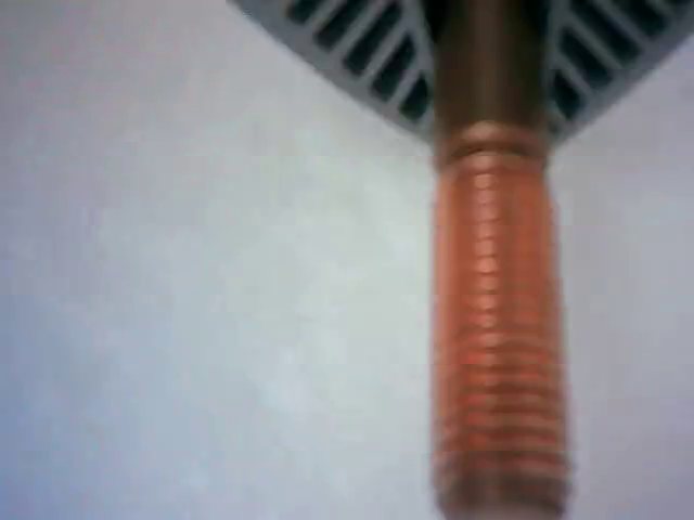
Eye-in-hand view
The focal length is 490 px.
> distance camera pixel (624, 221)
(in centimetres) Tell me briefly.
The distance from the camera to pixel (624, 221) is 12.1 cm.
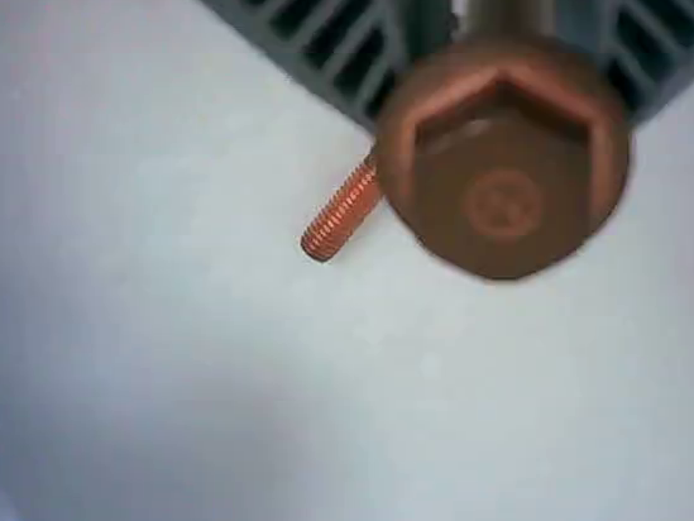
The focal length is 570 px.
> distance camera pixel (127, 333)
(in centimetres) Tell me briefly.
The distance from the camera to pixel (127, 333) is 31.0 cm.
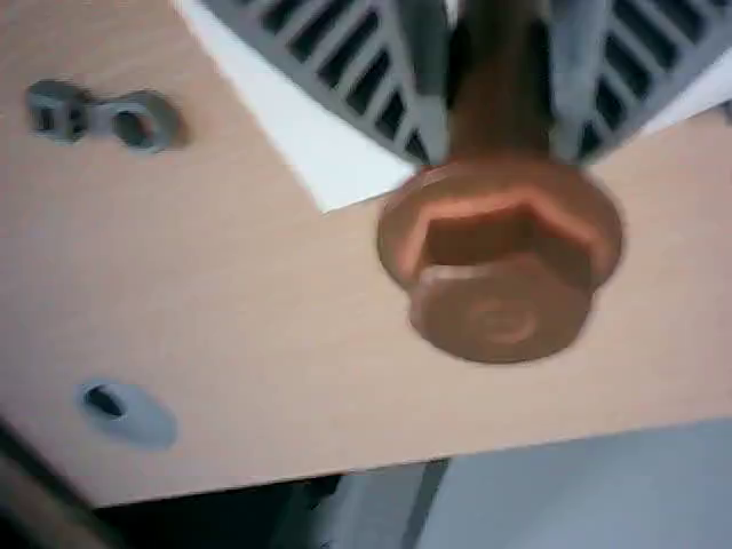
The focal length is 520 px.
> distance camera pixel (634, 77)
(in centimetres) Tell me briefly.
The distance from the camera to pixel (634, 77) is 7.2 cm.
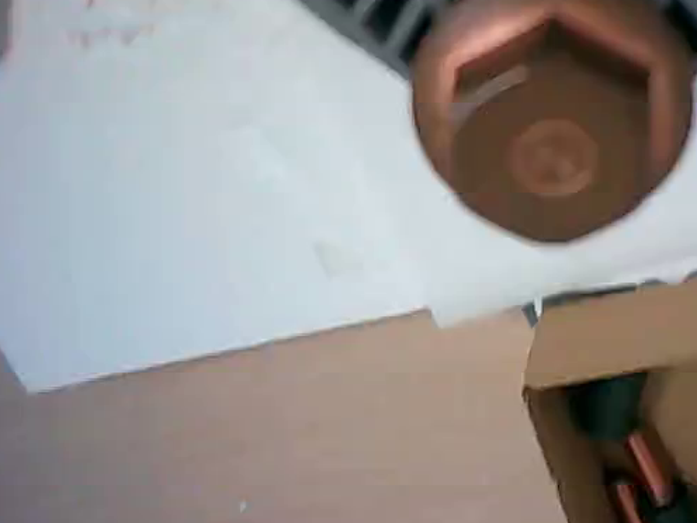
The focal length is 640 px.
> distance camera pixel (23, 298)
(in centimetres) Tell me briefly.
The distance from the camera to pixel (23, 298) is 33.0 cm.
